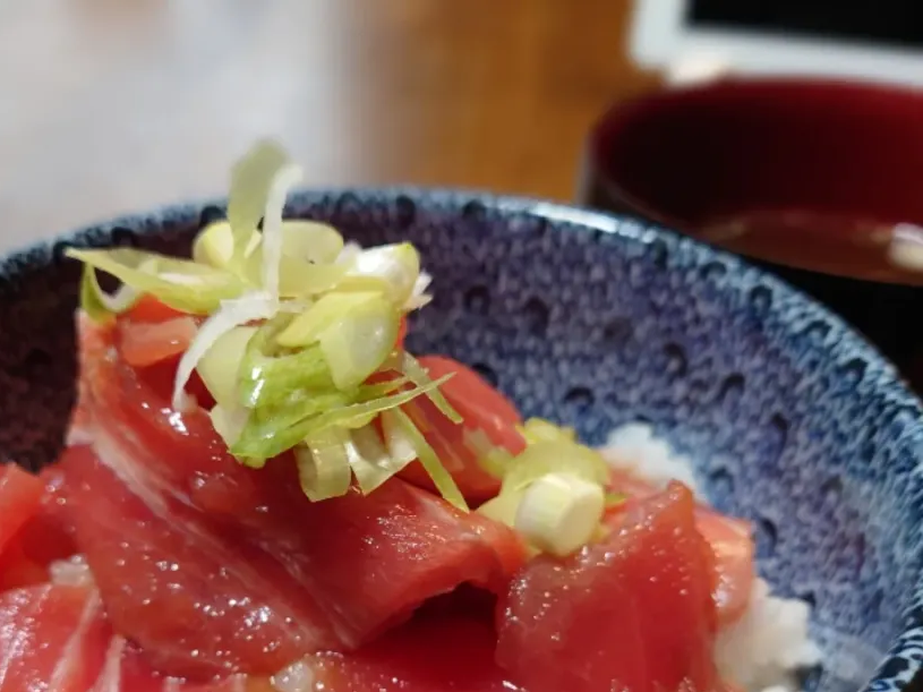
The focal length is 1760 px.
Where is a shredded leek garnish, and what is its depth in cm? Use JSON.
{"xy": [291, 334], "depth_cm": 20.8}
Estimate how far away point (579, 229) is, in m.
0.266
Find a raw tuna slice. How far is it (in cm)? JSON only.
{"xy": [250, 540], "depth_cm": 21.2}
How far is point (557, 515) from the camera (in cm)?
20.8
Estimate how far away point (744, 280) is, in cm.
25.0
